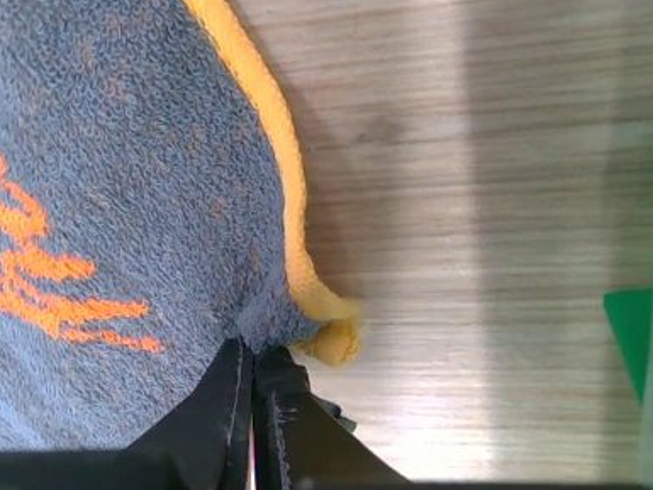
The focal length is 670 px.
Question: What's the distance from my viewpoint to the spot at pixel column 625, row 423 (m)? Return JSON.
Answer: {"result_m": 0.144}

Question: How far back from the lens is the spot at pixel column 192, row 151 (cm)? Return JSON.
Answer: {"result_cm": 12.8}

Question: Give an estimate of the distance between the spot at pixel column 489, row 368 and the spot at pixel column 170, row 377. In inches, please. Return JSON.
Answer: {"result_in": 2.9}

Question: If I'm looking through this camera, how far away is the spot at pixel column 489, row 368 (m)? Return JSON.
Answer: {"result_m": 0.143}

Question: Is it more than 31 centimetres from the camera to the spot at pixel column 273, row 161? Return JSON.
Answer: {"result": false}

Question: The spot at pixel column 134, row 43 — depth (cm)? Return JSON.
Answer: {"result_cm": 11.9}

